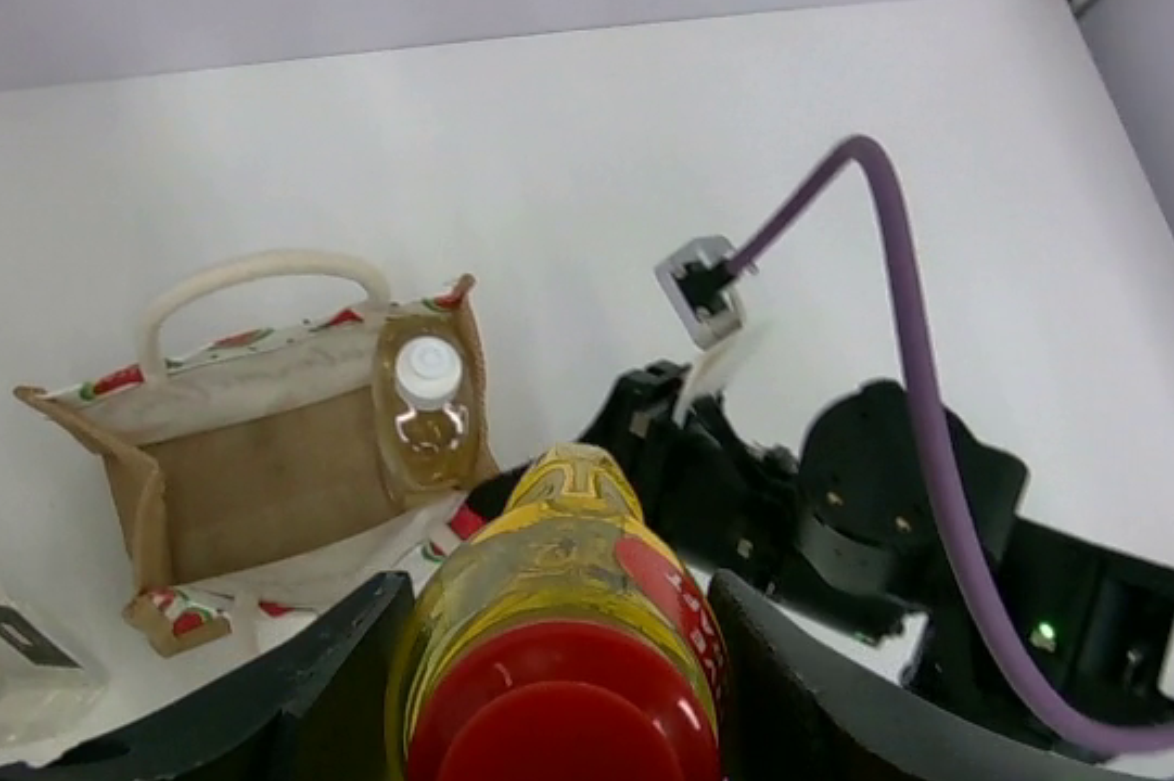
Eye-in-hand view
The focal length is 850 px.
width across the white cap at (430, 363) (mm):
30
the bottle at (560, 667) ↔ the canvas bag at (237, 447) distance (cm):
49.3
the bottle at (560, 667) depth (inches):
3.6
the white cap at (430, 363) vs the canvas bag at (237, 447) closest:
white cap
